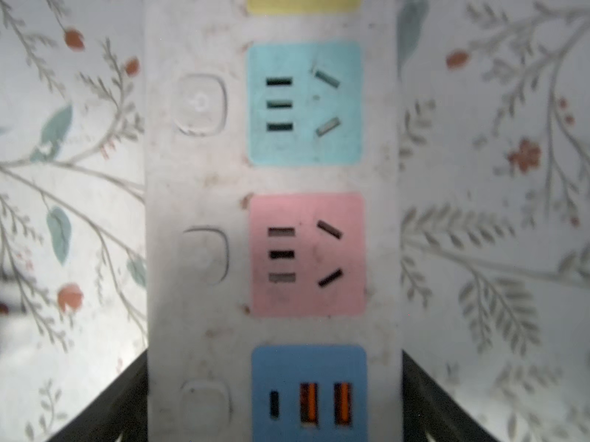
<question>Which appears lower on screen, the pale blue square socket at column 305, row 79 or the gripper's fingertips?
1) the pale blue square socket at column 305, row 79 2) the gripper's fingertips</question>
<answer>2)</answer>
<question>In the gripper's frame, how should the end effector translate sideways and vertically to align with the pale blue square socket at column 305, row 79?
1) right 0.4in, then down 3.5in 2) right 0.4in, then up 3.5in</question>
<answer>2)</answer>
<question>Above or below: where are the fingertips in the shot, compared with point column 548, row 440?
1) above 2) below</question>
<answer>1)</answer>
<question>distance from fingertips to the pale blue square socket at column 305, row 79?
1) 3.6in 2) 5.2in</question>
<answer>1)</answer>
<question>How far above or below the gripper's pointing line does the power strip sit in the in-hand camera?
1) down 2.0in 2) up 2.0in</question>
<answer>2)</answer>
